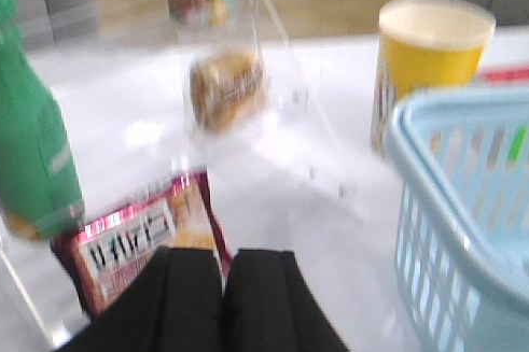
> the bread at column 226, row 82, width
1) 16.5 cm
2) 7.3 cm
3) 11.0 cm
2
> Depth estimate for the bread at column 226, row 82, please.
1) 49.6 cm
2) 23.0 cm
1
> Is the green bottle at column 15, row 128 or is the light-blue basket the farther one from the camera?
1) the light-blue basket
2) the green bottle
1
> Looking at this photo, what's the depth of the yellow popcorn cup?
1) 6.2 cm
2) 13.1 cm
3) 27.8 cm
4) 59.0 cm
4
